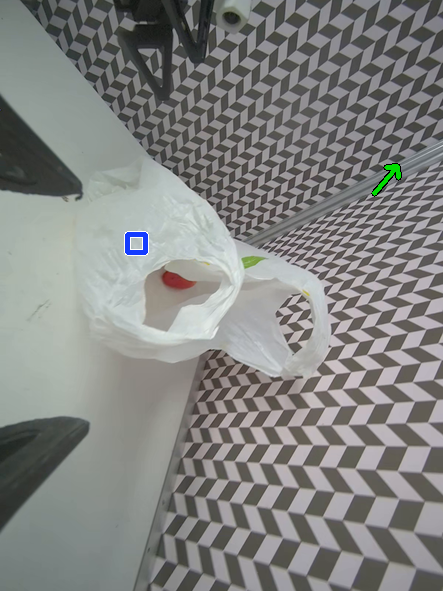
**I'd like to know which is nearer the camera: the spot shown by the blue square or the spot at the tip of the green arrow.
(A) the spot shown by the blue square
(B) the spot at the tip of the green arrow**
A

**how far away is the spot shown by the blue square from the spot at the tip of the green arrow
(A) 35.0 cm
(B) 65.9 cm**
B

